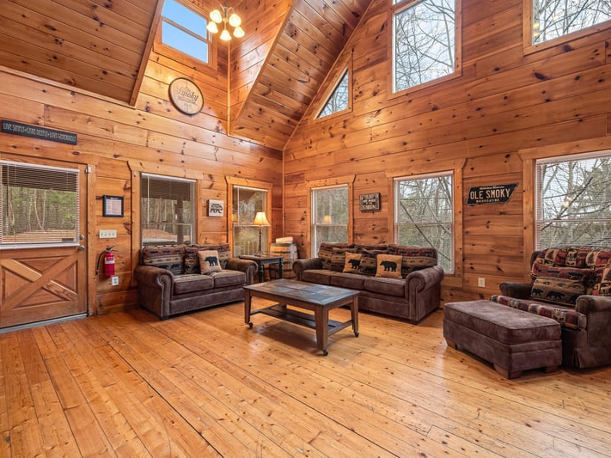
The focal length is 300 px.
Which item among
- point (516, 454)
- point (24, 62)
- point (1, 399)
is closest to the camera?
point (516, 454)

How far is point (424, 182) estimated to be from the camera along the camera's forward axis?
4.59m

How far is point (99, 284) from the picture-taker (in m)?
3.97

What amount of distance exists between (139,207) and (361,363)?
3.65m

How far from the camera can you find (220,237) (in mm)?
5311

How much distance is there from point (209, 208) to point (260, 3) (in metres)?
3.44

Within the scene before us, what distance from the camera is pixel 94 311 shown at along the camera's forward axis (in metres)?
3.91

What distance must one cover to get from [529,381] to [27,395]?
362cm

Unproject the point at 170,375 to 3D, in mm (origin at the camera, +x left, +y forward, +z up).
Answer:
(1057, 2349, -1148)

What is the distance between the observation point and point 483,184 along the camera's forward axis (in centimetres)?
402

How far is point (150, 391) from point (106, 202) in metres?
2.87

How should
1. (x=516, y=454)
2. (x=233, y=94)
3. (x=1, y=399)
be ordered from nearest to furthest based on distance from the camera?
(x=516, y=454) → (x=1, y=399) → (x=233, y=94)

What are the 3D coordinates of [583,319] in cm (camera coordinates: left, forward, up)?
(-218, 244, -71)

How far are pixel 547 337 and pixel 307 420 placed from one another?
78.1 inches

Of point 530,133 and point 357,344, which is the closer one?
point 357,344

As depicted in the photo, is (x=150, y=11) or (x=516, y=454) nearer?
(x=516, y=454)

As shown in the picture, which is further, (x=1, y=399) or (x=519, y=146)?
(x=519, y=146)

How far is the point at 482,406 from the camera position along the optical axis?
200 centimetres

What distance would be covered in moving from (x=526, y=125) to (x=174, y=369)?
4.58 metres

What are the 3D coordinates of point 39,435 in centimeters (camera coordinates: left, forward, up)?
(150, 168, -116)

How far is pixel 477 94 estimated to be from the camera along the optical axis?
4059 millimetres

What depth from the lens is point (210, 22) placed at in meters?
3.84

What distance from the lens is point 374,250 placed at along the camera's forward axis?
460 cm
